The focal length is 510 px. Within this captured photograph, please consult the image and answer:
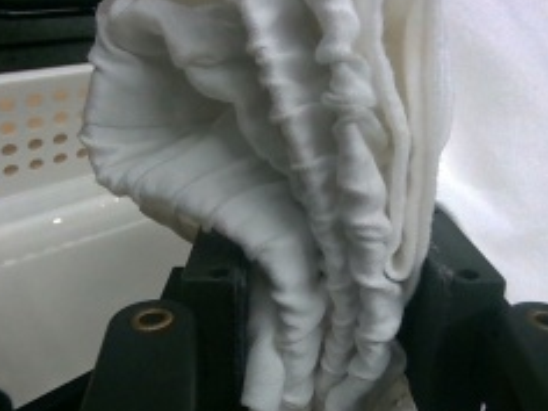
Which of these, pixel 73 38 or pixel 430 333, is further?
pixel 73 38

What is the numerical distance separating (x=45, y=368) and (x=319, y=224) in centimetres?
22.0

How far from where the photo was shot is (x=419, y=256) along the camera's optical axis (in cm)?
8.4

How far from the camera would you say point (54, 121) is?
295 mm

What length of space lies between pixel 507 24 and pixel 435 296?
0.322 feet

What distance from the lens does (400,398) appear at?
3.55 inches

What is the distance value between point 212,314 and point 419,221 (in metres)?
0.037

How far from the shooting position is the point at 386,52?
8.3 cm

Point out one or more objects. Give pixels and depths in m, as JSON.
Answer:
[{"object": "cloth", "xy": [305, 177], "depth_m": 0.083}]

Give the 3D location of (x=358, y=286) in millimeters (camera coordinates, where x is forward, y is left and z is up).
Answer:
(85, -14, -14)

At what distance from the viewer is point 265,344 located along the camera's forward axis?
0.088m

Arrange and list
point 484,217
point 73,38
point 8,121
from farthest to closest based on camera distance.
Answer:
1. point 73,38
2. point 8,121
3. point 484,217

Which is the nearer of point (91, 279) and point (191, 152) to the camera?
point (191, 152)

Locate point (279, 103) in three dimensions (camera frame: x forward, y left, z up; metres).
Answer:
(0.082, -0.001, 0.016)

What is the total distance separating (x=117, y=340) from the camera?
0.067 meters

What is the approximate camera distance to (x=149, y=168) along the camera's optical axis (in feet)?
0.327

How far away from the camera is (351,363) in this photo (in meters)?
0.088

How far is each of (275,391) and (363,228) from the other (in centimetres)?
3.3
